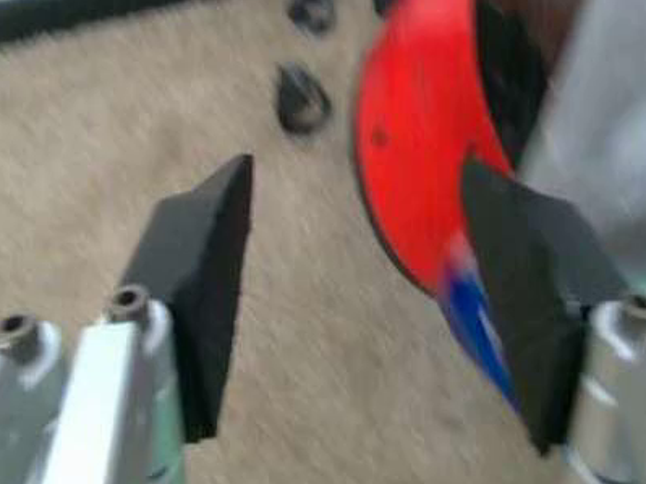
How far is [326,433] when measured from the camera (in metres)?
0.434

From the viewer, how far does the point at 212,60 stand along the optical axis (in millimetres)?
528

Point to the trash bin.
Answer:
(450, 94)

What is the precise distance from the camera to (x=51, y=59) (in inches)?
20.14

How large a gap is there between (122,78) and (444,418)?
0.387m

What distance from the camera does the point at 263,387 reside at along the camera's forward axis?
439mm

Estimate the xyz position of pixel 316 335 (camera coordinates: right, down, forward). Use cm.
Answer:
(-0.6, 6.0, 45.7)

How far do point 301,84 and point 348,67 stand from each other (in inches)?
2.17

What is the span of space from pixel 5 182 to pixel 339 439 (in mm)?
343

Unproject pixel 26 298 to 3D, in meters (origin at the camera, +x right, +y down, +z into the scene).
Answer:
(-0.251, 0.036, 0.439)

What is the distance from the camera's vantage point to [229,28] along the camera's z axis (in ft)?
1.777

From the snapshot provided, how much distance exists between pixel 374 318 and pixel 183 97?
0.808ft

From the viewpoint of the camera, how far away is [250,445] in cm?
42.4

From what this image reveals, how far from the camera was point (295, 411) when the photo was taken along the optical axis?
437 millimetres

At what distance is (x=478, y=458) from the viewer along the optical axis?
441 mm
